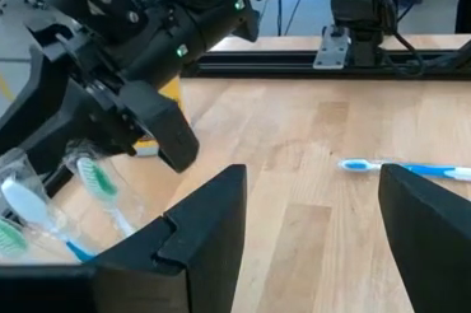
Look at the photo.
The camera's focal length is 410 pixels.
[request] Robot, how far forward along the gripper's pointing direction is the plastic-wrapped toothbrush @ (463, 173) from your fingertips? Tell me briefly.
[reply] I'd say 0.305 m.
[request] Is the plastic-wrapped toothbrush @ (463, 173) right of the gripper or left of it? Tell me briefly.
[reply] Should be right.
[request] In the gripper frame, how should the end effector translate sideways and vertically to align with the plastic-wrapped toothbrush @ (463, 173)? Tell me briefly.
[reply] Go 0.199 m right and 0.170 m down.
